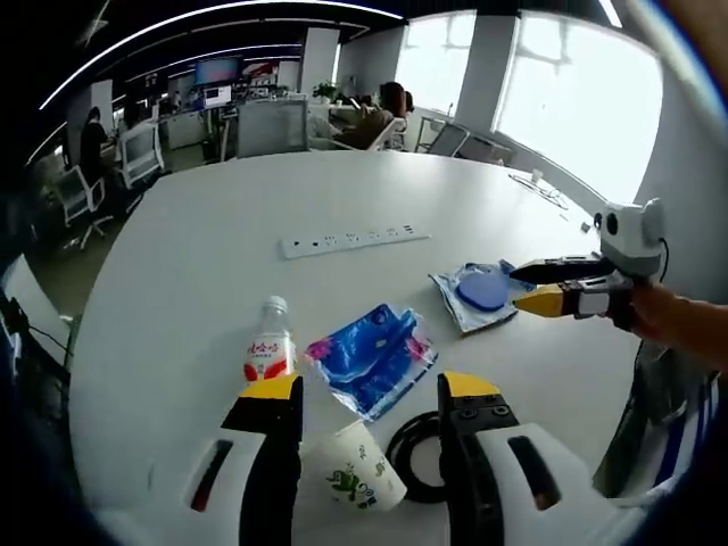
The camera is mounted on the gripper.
<question>the blue packet seen at (370,358) vs the bottle seen at (267,352), which is further away
Answer in JSON.</question>
<answer>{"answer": "blue packet"}</answer>
<question>the power strip seen at (354,240) vs the worktop seen at (228,273), which is further away
Answer in JSON.</question>
<answer>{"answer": "power strip"}</answer>
<question>the surface at (243,126) vs the surface at (226,141), which is further away
Answer in JSON.</question>
<answer>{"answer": "surface at (226,141)"}</answer>
<question>the surface at (187,299) vs the surface at (319,412), which is further away
Answer in JSON.</question>
<answer>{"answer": "surface at (187,299)"}</answer>
<question>the surface at (456,185) vs the surface at (269,107), which is further away
Answer in JSON.</question>
<answer>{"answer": "surface at (269,107)"}</answer>
<question>I need the actual distance from the blue packet seen at (370,358) to the bottle seen at (267,352), not the on-screen one. Answer in cm. Answer in JSON.</question>
<answer>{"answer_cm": 11.1}</answer>
